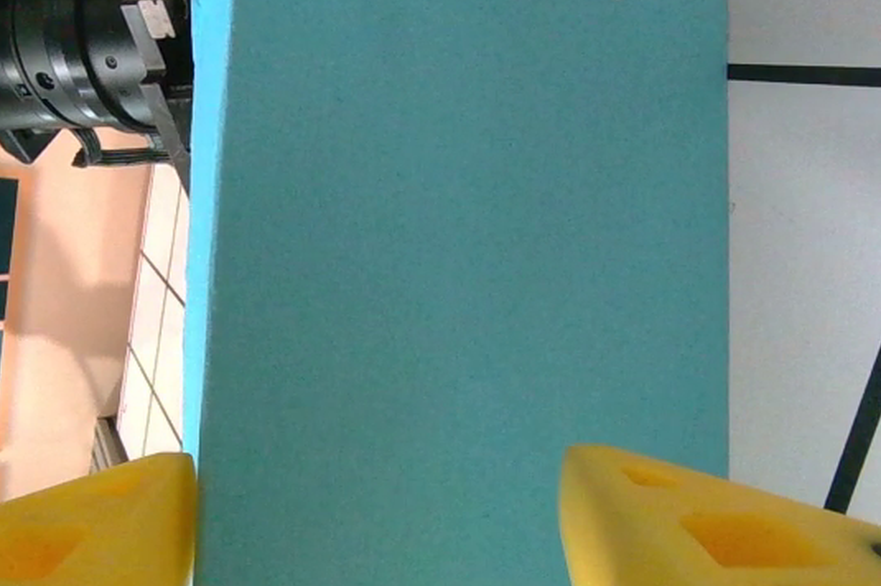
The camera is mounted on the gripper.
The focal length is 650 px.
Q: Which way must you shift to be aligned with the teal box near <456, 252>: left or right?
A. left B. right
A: B.
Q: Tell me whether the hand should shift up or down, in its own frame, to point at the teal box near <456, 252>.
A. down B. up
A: B.
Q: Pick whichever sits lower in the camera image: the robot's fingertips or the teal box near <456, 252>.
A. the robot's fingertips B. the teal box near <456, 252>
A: A.
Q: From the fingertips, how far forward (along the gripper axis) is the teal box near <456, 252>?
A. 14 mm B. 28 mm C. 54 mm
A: B.
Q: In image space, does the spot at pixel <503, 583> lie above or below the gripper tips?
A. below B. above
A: A.
